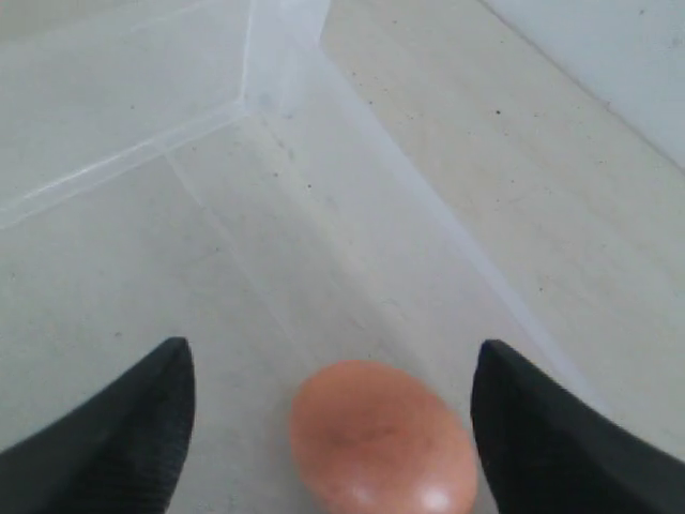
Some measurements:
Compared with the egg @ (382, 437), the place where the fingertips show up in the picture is higher.
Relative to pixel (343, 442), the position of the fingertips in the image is higher.
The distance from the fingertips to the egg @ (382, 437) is 2.6 centimetres.
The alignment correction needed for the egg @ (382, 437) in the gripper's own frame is 1.1 centimetres to the right and 2.3 centimetres down.
